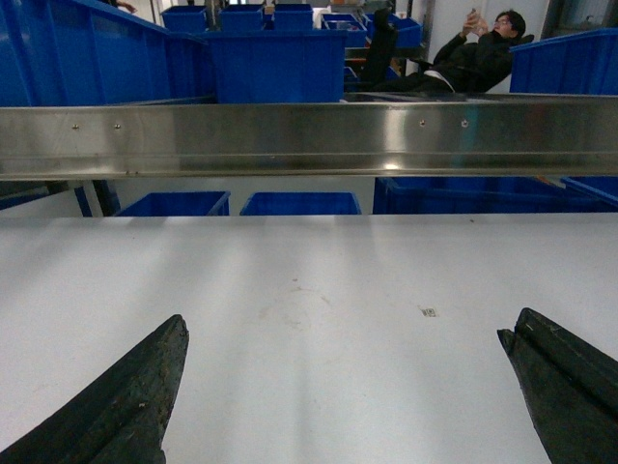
Less than 800 mm from the camera: is that where the surface at <65, 245> is?
[a] No
[b] Yes
Answer:
b
Range to the surface at <385, 232>?
[a] 1075 mm
[b] 576 mm
[c] 309 mm
[d] 2005 mm
Answer:
b
Estimate the distance between the camera and the surface at <61, 331>.
[a] 400 mm
[b] 801 mm
[c] 1606 mm
Answer:
a
